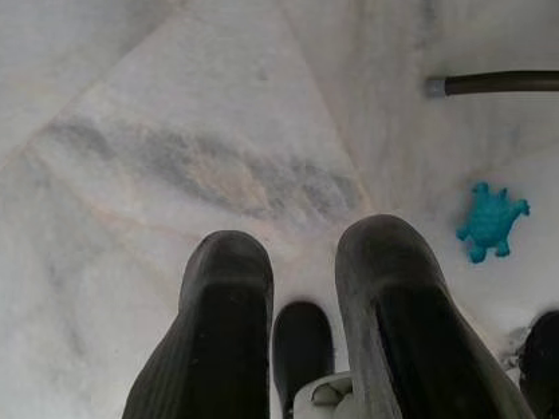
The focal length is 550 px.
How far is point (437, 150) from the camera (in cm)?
65.8
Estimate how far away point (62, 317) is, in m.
0.660
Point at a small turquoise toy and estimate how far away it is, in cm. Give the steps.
Position in the image: (492, 218)
Endpoints: (479, 262), (505, 188)
Size in pixels = √((505 - 479)² + (262 - 188)²) = 78 px
Actual size ≈ 9.2 cm
Depth = focal length × actual size / size in pixels = 550 × 9.2 / 78 = 64.9 cm
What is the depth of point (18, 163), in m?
0.667
